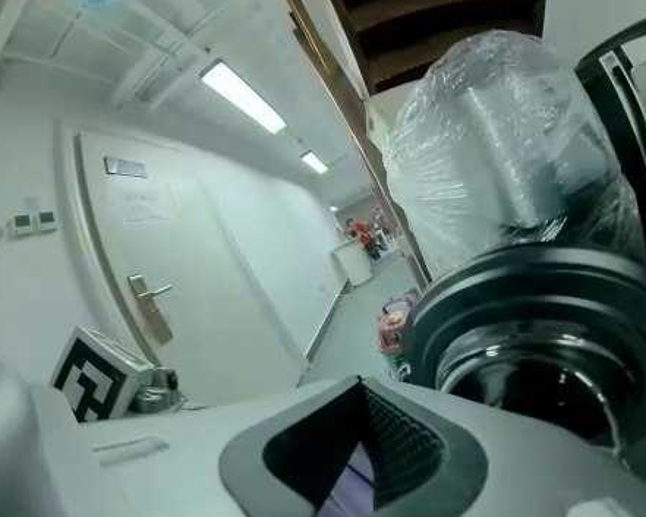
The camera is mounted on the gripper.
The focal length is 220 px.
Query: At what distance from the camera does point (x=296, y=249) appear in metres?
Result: approx. 2.8 meters
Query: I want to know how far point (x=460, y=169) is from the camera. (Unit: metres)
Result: approx. 0.4 meters
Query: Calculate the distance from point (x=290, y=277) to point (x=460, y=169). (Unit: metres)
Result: approx. 2.1 meters
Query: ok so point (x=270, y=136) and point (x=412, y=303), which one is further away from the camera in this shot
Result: point (x=270, y=136)
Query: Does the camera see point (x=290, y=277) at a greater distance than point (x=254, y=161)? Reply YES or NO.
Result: NO
